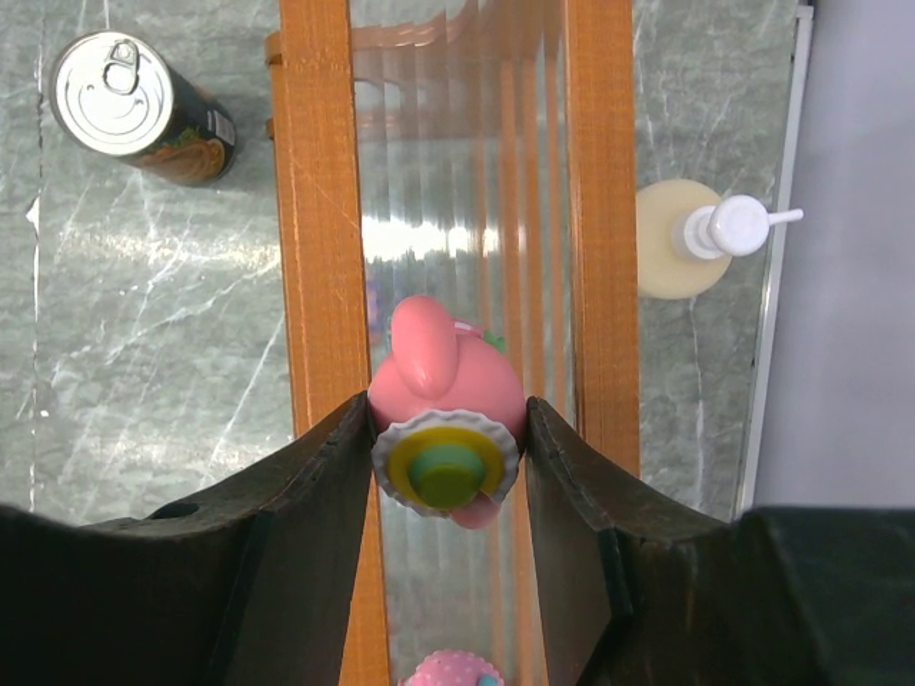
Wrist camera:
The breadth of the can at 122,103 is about 6.6 centimeters.
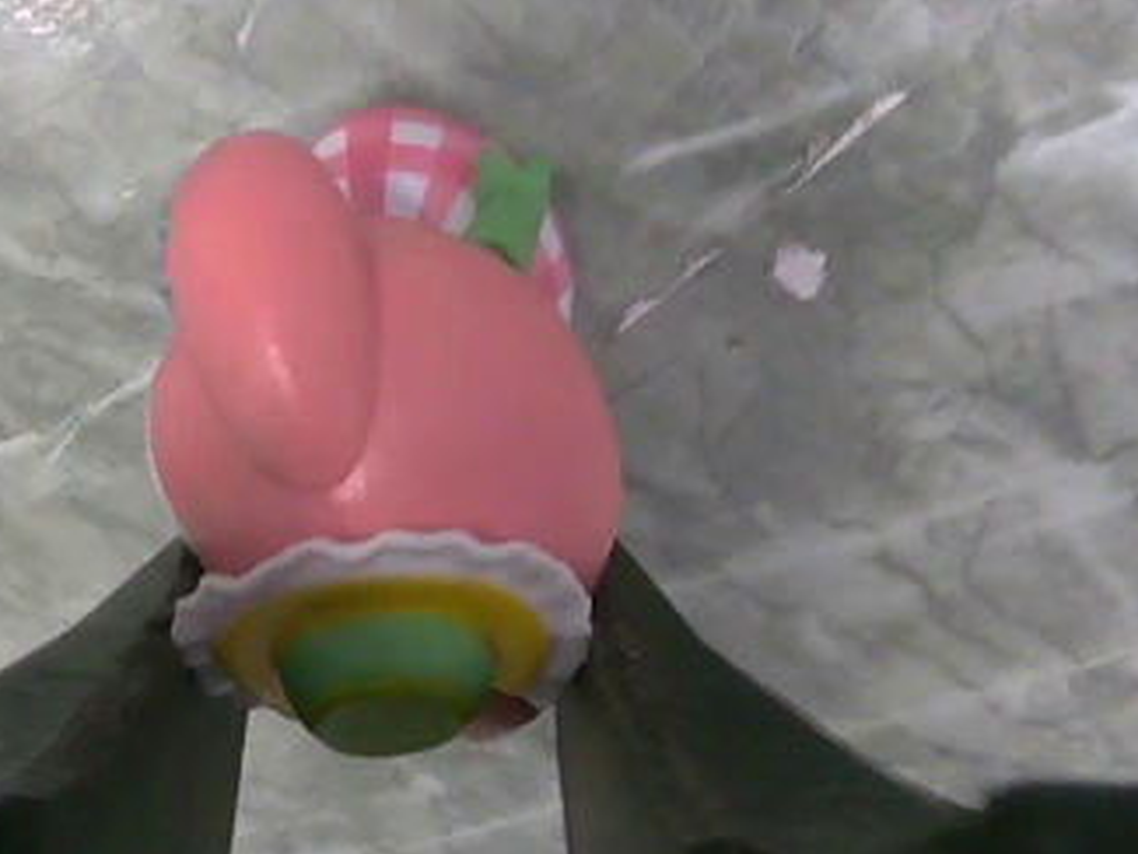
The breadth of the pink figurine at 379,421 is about 3.7 centimeters.
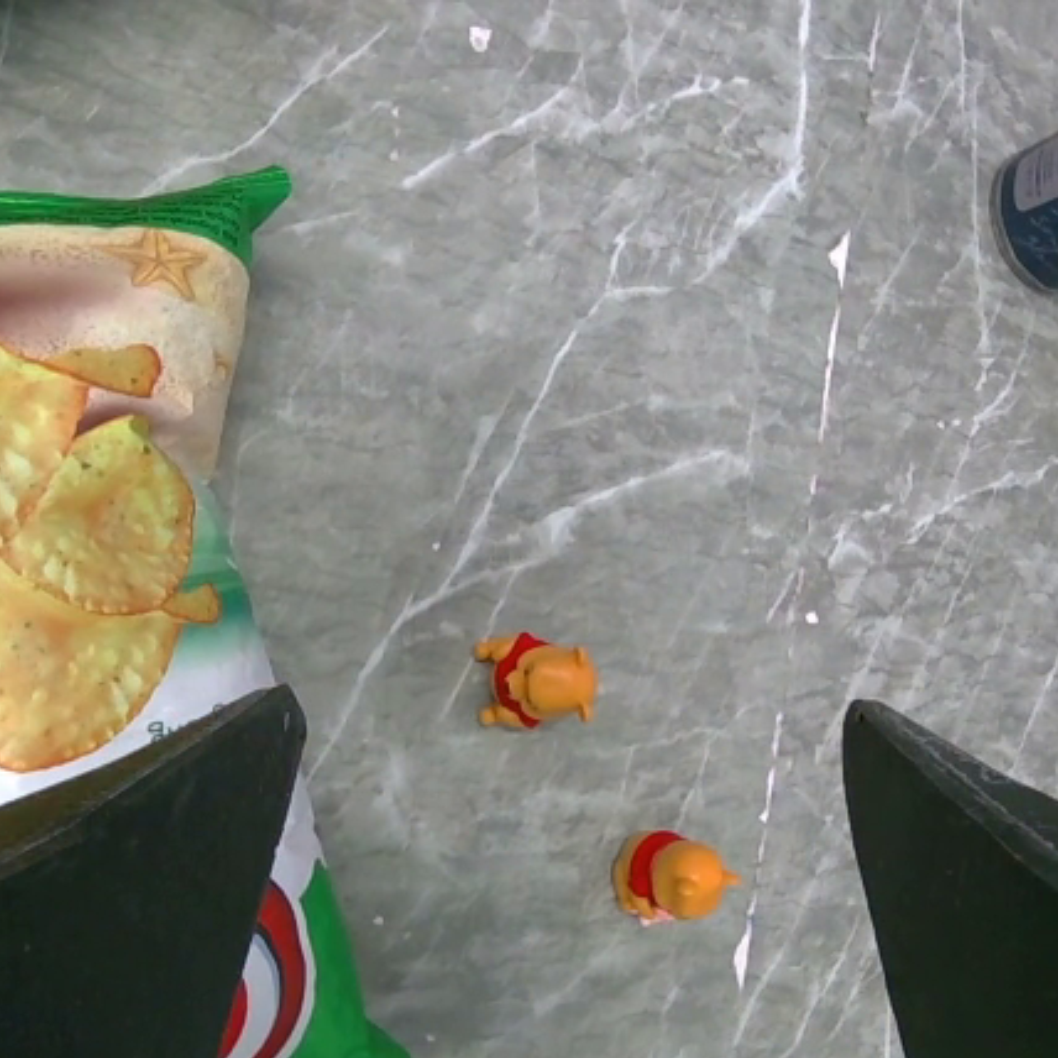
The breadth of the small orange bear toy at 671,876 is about 2.9 centimeters.
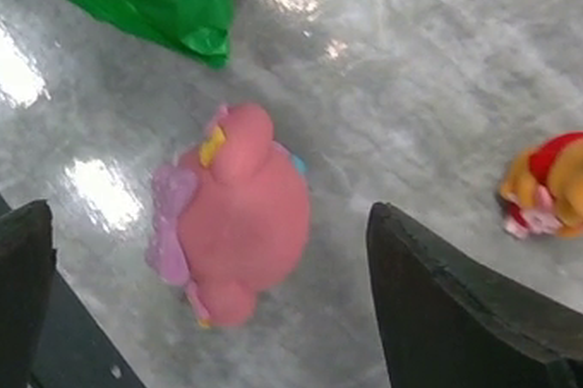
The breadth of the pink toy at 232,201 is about 4.6 centimeters.
